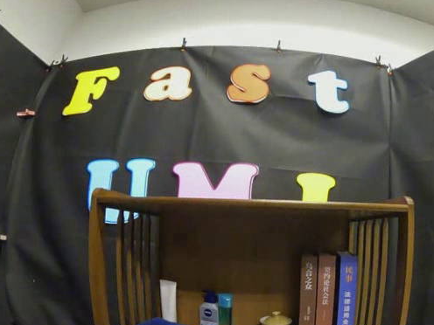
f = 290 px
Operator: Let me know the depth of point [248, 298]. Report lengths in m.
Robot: 0.690 m
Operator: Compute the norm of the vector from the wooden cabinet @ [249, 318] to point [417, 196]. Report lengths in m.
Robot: 0.863 m
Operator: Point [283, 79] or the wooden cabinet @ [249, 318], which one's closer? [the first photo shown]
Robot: the wooden cabinet @ [249, 318]
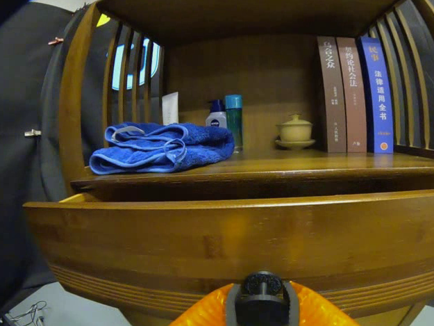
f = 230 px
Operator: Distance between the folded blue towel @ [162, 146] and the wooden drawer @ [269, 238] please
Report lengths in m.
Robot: 0.199 m
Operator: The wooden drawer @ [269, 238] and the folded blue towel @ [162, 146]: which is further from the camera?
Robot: the folded blue towel
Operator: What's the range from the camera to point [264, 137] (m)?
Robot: 0.544 m
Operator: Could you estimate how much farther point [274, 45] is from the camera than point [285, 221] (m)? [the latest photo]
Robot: 0.373 m
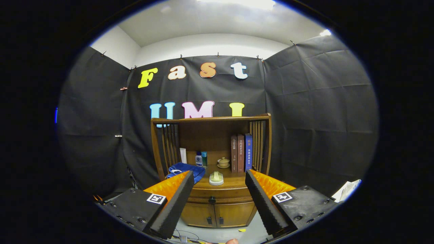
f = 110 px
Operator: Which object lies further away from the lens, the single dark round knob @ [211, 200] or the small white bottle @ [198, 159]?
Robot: the small white bottle
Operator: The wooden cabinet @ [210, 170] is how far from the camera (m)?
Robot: 0.712 m
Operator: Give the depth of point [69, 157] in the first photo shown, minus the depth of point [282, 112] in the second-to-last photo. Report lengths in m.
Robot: 0.751 m
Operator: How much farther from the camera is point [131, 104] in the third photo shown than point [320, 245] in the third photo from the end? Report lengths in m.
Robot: 0.379 m
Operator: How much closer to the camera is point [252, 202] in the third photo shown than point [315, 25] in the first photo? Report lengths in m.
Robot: 1.155 m
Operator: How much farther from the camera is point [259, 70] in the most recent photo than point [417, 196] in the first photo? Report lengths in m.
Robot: 0.295 m
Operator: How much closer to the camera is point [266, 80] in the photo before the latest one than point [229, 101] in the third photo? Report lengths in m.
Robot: 0.652 m
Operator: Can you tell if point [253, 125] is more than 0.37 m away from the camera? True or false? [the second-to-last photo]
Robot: true
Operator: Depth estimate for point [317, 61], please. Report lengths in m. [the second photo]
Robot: 0.389 m
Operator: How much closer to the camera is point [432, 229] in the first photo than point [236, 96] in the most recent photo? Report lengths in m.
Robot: 0.367 m
